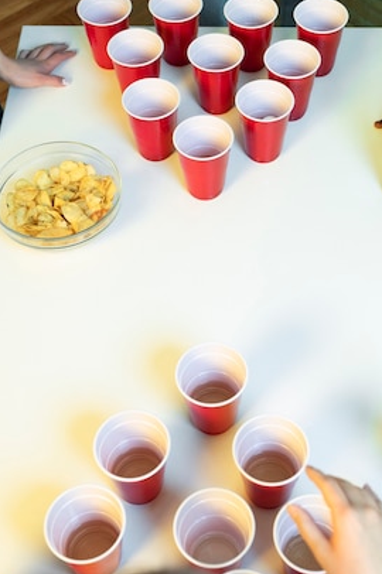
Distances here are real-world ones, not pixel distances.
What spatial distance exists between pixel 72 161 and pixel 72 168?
2 centimetres

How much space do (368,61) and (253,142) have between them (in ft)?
1.10

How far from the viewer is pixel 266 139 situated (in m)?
1.19

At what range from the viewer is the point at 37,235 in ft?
3.78

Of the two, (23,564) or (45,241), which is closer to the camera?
(23,564)

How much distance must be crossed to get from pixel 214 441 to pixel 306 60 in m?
0.67

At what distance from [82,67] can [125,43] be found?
113 mm

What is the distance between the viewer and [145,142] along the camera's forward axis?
123 cm

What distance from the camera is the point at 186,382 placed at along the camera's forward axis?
0.98m

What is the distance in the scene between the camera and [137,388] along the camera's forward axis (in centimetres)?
101

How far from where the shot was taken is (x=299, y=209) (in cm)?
118

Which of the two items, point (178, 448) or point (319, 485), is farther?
point (178, 448)

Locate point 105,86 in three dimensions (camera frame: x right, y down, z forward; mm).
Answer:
(-153, -358, 1364)

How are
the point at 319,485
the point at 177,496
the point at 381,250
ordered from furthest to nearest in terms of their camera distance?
the point at 381,250
the point at 177,496
the point at 319,485

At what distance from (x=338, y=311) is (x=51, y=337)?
1.32 ft

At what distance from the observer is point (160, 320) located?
1076 millimetres

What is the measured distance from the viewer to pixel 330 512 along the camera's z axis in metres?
0.80

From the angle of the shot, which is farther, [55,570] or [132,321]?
[132,321]

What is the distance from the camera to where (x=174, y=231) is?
117cm

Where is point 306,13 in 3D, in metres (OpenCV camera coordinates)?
(0.20, -0.48, 1.32)

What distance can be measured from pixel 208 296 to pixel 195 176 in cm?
19

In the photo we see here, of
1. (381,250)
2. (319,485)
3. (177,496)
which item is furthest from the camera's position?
(381,250)

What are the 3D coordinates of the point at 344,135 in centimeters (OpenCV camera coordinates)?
(26, -26, 127)
